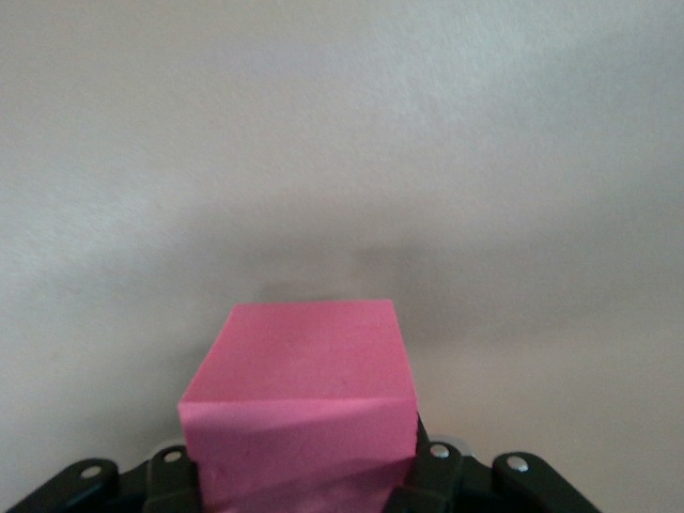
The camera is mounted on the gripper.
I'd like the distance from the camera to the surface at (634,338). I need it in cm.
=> Roughly 22.6 cm
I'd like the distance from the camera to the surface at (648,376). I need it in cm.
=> Roughly 23.1 cm
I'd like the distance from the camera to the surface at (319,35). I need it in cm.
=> Roughly 19.5 cm
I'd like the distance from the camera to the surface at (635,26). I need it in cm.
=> Roughly 19.0 cm
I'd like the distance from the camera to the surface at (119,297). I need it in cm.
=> Roughly 23.0 cm
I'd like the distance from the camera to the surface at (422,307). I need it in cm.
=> Roughly 22.5 cm
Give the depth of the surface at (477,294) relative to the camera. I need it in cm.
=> Roughly 22.3 cm
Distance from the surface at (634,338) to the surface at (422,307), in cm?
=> Roughly 11.9 cm
